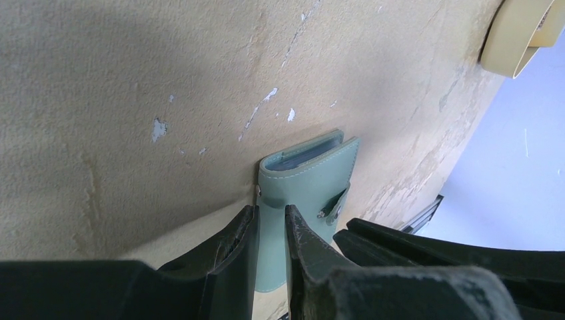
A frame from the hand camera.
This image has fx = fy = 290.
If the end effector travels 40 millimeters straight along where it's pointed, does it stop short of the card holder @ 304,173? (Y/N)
N.
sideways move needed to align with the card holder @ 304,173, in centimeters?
My estimate is 1.8 centimeters to the right.
